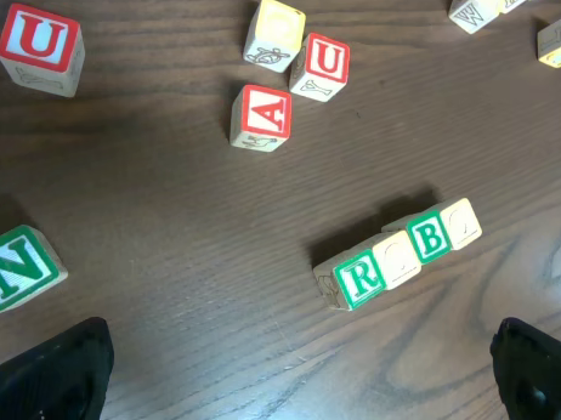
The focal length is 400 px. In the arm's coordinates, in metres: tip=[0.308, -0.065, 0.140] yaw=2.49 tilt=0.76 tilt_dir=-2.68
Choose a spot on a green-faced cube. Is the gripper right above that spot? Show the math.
Green-faced cube: pixel (13, 267)
Going straight down, the gripper lands at: (198, 309)
Offset right in the image ≈ -0.086 m
Offset up in the image ≈ 0.020 m
Image right, in the arm's axes = (cos(yaw), sin(yaw)) = (cos(2.49), sin(2.49)) = (-0.795, 0.606)
Image up, in the arm's axes = (-sin(yaw), cos(yaw)) = (-0.606, -0.795)
Move = offset right × image right + offset up × image up = -0.086 × (-0.795, 0.606) + 0.020 × (-0.606, -0.795) = (0.056, -0.068) m
New position = tip + move = (0.308, -0.065) + (0.056, -0.068) = (0.364, -0.133) m
Length of the move = √(0.056² + (-0.068)²) = 0.088 m
Lined up (within 0.02 m)? 0.088 ≥ 0.02, so no
